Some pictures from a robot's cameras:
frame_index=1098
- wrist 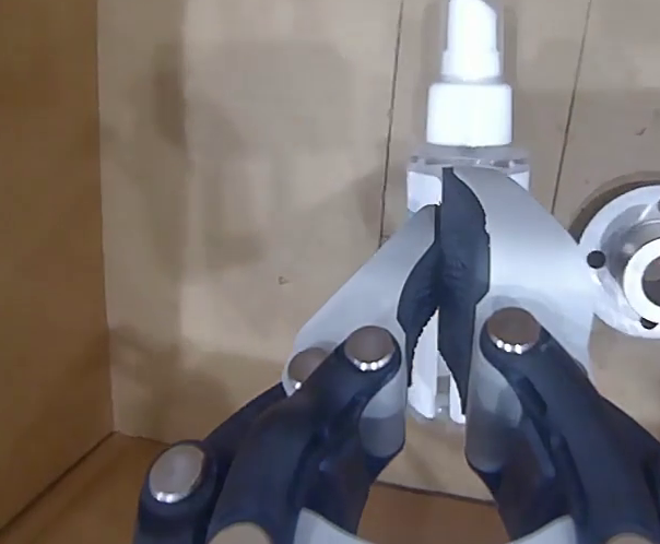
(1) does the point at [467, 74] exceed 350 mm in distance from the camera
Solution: No
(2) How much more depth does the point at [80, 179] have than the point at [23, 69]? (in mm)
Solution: Approximately 33 mm.
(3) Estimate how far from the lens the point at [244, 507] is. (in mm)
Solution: Close to 70 mm.
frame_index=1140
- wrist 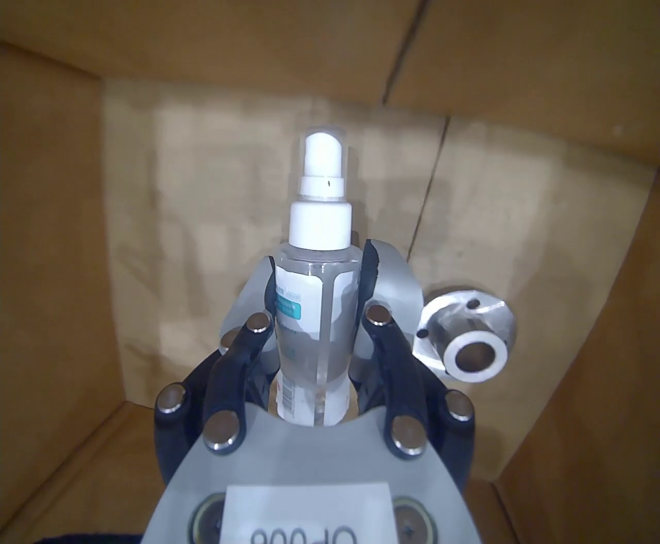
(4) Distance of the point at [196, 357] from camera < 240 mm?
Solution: Yes
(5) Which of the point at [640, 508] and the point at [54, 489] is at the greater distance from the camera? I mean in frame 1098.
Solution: It would be the point at [54, 489].
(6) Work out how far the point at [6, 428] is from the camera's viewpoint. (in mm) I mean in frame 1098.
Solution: Roughly 207 mm from the viewpoint.
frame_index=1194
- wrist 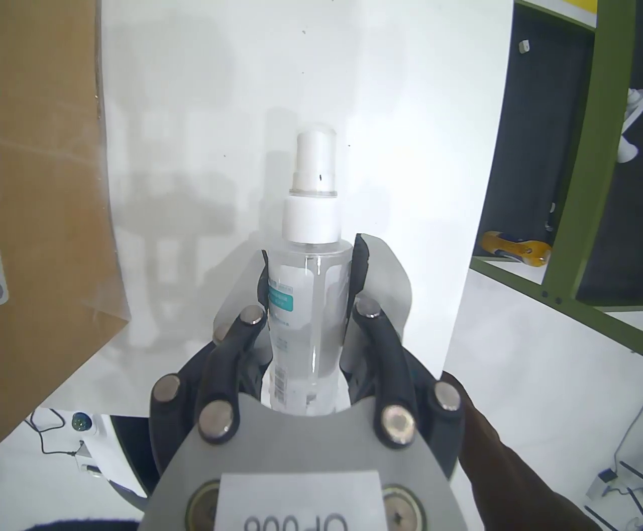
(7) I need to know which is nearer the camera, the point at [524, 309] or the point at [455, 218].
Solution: It's the point at [455, 218].
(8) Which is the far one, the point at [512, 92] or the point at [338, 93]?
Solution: That's the point at [512, 92].
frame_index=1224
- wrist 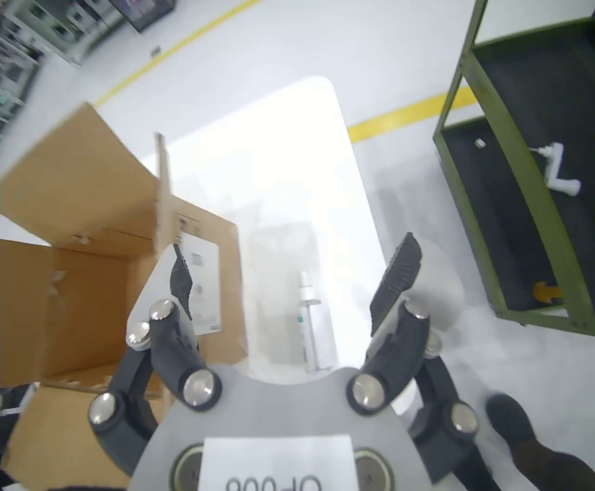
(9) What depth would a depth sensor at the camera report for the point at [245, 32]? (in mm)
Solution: Roughly 1511 mm from the viewpoint.
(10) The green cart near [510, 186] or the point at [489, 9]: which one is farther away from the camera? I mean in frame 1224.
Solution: I think the point at [489, 9].
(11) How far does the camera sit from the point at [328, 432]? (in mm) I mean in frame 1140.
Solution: Around 58 mm.
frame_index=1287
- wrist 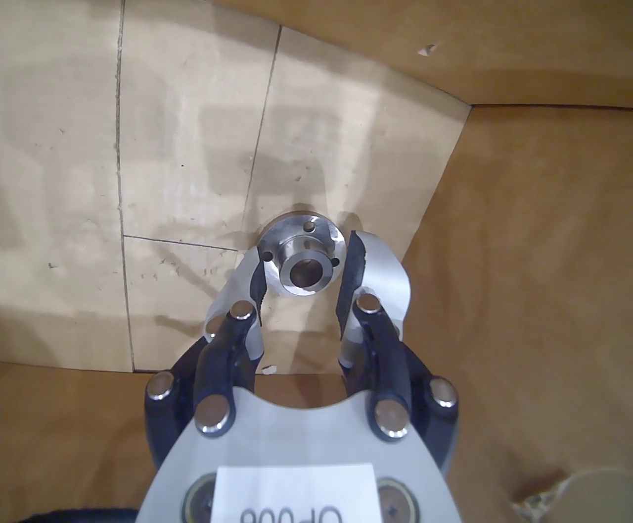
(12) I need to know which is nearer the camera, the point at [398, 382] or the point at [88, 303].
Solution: The point at [398, 382], by the look of it.
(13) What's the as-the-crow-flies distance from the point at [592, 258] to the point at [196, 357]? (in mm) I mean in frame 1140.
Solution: Roughly 252 mm.
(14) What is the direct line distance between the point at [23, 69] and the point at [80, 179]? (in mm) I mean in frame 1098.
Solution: Somewhere around 45 mm.
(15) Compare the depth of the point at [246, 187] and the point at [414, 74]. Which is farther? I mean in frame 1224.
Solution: The more distant is the point at [414, 74].
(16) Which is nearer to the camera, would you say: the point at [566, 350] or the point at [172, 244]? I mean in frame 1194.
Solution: The closer one is the point at [172, 244].
